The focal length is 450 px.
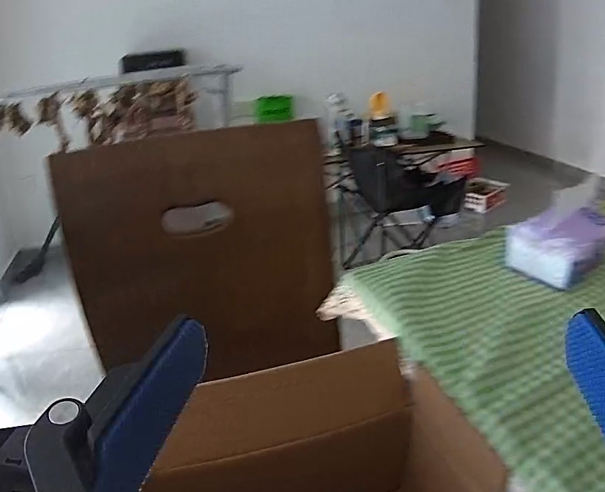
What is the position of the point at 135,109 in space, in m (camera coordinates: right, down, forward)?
(-0.695, -0.523, 1.685)

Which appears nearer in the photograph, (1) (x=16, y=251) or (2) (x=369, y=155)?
(2) (x=369, y=155)

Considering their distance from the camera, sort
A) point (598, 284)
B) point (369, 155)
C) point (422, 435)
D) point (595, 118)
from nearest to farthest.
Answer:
point (422, 435)
point (598, 284)
point (369, 155)
point (595, 118)

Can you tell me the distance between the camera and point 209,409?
406 millimetres

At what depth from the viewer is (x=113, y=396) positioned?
0.274 feet

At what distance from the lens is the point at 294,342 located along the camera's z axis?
0.66 meters

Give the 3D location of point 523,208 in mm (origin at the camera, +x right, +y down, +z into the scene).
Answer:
(1378, -215, 2590)

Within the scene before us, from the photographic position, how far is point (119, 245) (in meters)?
0.56

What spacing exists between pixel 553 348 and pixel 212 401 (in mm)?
339

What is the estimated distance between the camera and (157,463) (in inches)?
15.32

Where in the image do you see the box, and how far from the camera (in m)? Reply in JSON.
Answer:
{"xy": [316, 490], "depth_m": 0.448}

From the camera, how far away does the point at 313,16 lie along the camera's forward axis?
2203 millimetres

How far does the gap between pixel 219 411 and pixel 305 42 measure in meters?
2.22

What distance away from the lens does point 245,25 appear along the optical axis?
2119 mm

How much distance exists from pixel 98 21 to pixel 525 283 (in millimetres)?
2214

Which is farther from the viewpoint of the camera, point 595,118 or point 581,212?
point 595,118

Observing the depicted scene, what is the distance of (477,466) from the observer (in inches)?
13.08

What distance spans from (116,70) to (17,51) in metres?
0.58
